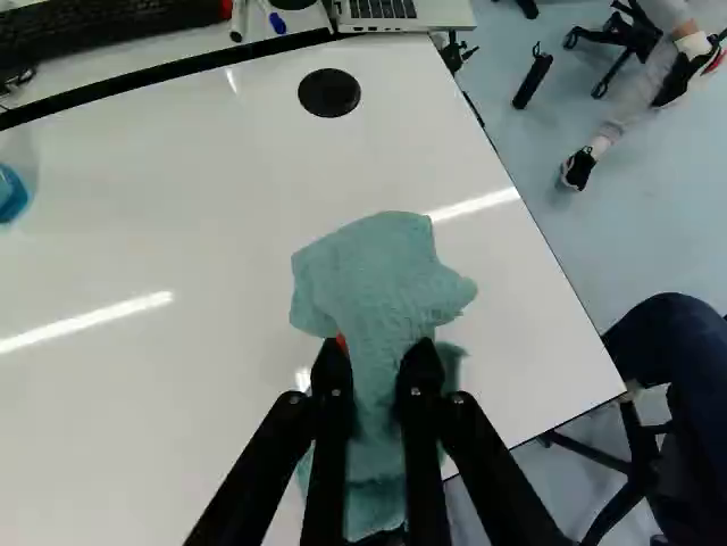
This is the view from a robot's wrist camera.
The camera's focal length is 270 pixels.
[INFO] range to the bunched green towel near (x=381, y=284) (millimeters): 133
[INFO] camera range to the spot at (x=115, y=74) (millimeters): 376
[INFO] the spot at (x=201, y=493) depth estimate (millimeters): 255
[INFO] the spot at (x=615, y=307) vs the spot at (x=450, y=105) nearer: spot at (x=450, y=105)
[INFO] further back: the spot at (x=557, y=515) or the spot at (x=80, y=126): spot at (x=557, y=515)
